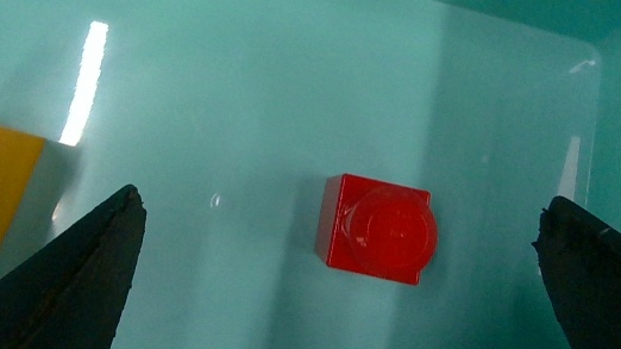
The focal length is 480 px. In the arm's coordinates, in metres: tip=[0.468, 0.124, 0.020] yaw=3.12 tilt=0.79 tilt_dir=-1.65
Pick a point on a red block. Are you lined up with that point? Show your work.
Red block: pixel (377, 228)
Where the gripper would land, going straight down: (302, 222)
Gap right in the image ≈ 0.017 m
Gap up in the image ≈ -0.003 m
Image right, in the arm's axes = (cos(yaw), sin(yaw)) = (cos(3.12), sin(3.12)) = (-1.000, 0.022)
Image up, in the arm's axes = (-sin(yaw), cos(yaw)) = (-0.022, -1.000)
Move = gap right * image right + gap up * image up = 0.017 * (-1.000, 0.022) + (-0.003) * (-0.022, -1.000) = (-0.017, 0.003) m
New position = tip + move = (0.468, 0.124) + (-0.017, 0.003) = (0.451, 0.127) m
Distance to move = sqrt((-0.017)^2 + 0.003^2) = 0.017 m
Lined up (within 0.02 m)? 0.017 < 0.02, so yes
